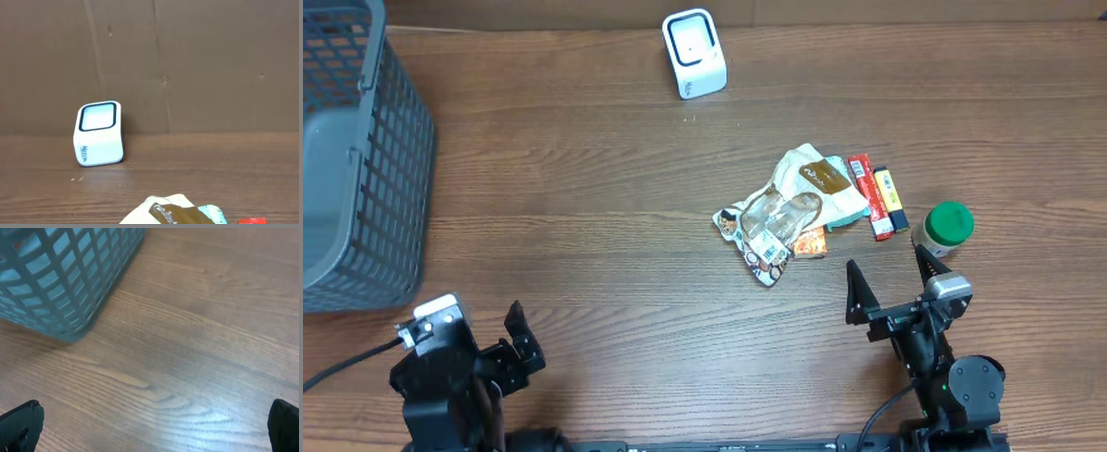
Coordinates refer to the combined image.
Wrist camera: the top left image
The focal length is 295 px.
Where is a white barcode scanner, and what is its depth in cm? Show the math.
Pixel: (98, 132)
Endpoints: (73, 135), (121, 132)
Apparent span = sqrt((121 - 73)^2 + (135 - 132)^2) = 48 px
Physical span ≈ 8.9 cm
Distance from the camera = focal length * physical span / apparent span = 295 * 8.9 / 48 = 54.7 cm
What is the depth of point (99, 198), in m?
0.460
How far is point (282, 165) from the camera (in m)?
0.481
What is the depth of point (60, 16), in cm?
61.9
